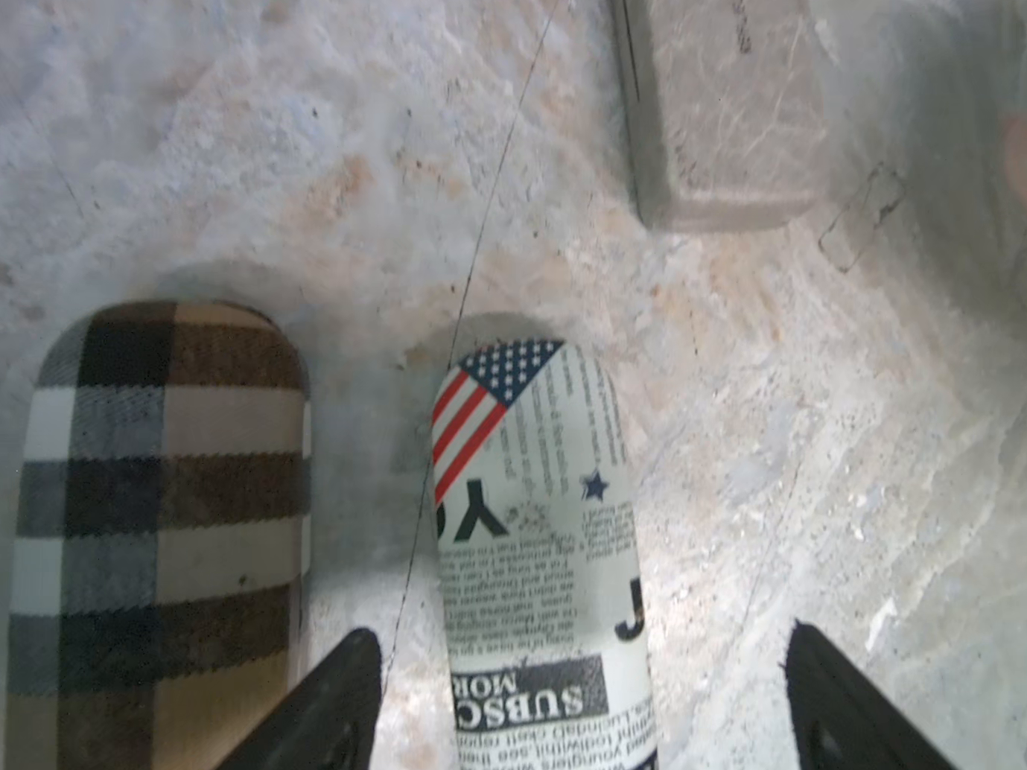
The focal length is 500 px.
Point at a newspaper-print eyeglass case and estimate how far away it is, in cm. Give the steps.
Pixel: (534, 523)
Endpoints: (440, 582), (638, 563)
Size in the image = sqrt((638 - 440)^2 + (582 - 563)^2) = 199 px
True size ≈ 5.9 cm
Depth = focal length * true size / size in the image = 500 * 5.9 / 199 = 14.8 cm
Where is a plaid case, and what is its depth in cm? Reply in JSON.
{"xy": [163, 523], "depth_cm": 12.3}
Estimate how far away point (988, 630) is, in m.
0.217
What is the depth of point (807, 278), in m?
0.211
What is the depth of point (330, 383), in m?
0.169
